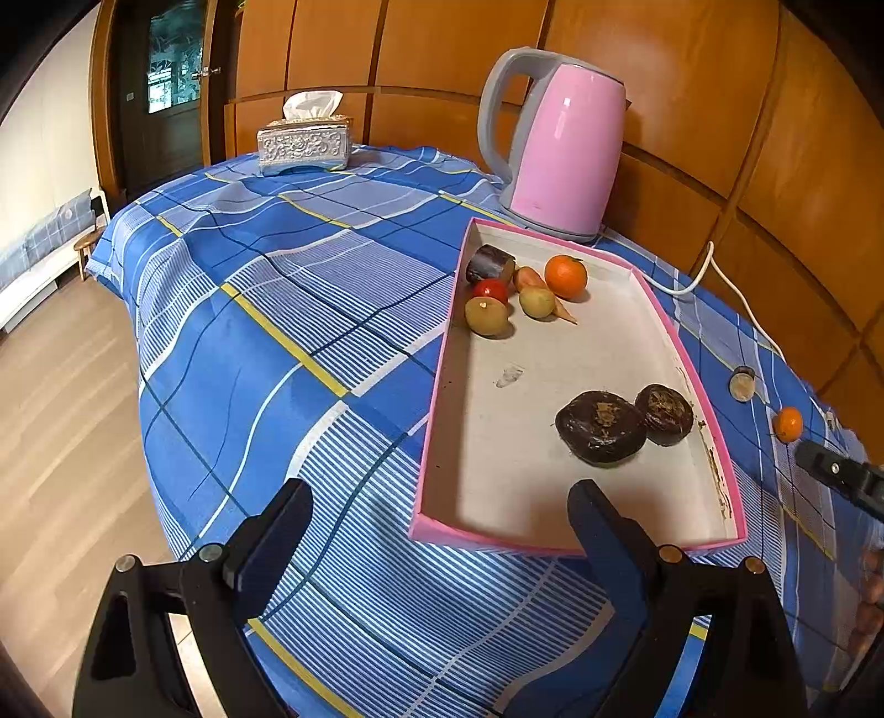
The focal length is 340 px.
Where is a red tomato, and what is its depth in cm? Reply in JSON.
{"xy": [489, 288], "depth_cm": 23.4}
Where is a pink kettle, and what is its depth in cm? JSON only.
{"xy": [559, 170], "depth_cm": 32.4}
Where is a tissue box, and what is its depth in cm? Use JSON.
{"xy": [317, 141], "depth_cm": 45.1}
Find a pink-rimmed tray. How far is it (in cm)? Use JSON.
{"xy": [498, 472], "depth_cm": 16.3}
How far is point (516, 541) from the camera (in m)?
0.140
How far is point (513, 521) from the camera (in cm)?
14.7
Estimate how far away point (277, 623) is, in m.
0.145
